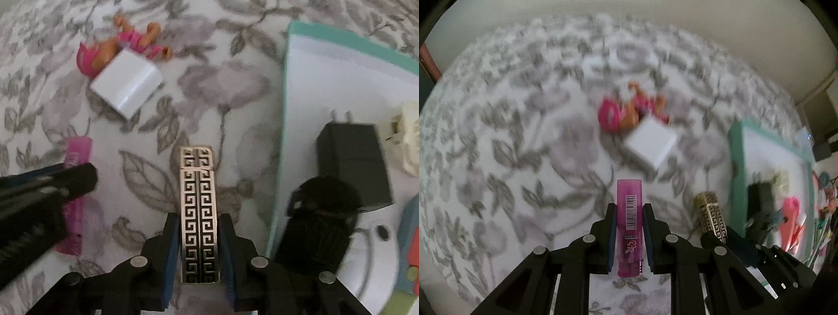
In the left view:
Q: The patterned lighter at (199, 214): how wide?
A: 1.9 centimetres
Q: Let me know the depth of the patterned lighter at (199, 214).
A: 11.4 centimetres
